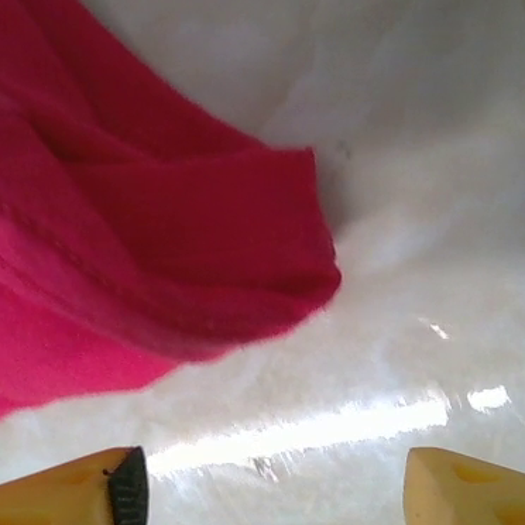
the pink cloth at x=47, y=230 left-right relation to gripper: left
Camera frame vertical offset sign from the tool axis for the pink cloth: up
